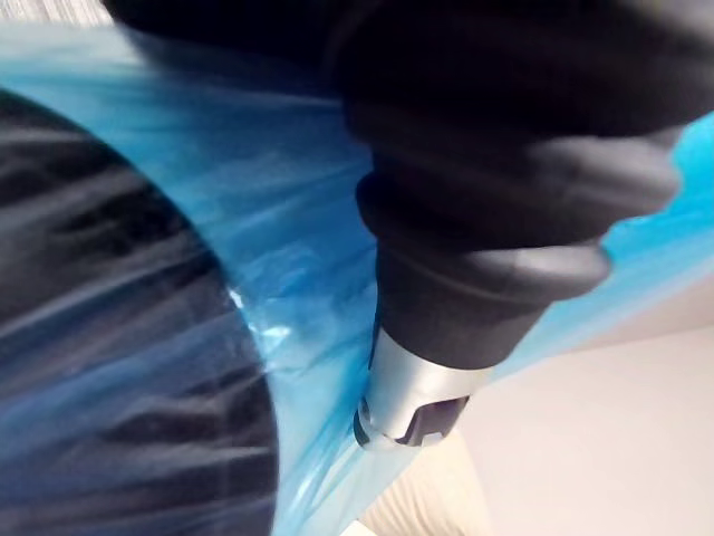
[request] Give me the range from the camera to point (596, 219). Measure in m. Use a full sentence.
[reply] The z-distance from the camera to point (596, 219) is 0.067 m.
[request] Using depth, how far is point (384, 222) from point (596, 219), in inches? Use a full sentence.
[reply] Going straight from point (384, 222) to point (596, 219) covers 1.7 in.
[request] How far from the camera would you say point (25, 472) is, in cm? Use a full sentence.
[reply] The camera sees point (25, 472) at a depth of 12.0 cm.
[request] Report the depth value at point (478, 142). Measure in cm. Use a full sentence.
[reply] In this image, the depth of point (478, 142) is roughly 6.2 cm.
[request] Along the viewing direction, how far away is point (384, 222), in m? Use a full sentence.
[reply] The camera sees point (384, 222) at a depth of 0.080 m.
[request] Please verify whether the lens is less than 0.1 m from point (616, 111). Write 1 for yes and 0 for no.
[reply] 1
